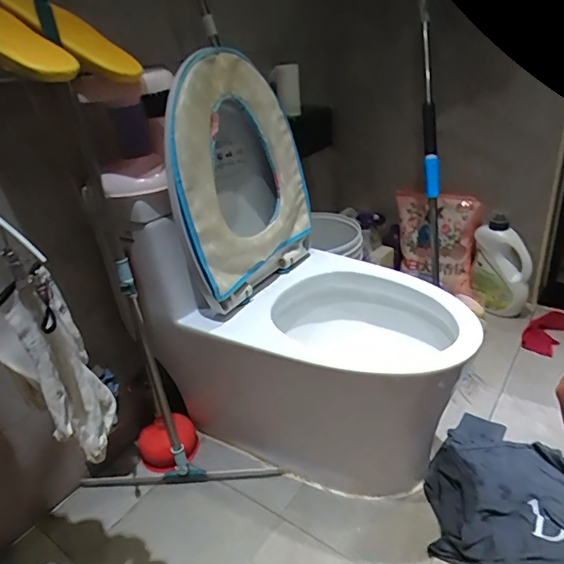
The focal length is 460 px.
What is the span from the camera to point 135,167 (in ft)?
2.807

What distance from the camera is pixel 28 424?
3.093 feet

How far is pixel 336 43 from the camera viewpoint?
1.488 m

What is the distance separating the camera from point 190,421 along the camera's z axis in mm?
1137

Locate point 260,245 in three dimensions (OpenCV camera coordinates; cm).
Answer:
(-4.5, -7.7, 97.7)

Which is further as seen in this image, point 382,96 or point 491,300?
point 382,96

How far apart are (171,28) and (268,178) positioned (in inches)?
16.21

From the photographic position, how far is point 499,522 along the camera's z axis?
0.903 metres

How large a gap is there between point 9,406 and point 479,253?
1.361 metres

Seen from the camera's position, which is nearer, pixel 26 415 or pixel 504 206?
pixel 26 415

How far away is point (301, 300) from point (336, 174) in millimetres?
695

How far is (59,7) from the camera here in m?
0.711

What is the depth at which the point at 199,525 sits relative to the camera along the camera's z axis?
0.973m

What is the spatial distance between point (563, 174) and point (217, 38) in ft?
3.617

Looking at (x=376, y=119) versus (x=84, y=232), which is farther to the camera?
(x=376, y=119)

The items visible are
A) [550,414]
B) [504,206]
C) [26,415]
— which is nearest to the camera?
[26,415]

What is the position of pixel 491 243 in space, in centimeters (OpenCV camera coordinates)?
(65.3, -11.9, 144.6)

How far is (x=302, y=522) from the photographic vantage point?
973 millimetres

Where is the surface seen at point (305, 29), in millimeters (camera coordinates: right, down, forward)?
(68, -749, 1371)

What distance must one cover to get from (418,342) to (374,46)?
47.55 inches

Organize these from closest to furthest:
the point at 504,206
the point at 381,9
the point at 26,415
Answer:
the point at 26,415, the point at 504,206, the point at 381,9

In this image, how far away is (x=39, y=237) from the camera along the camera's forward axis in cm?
88.4

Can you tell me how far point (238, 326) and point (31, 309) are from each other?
1.346ft
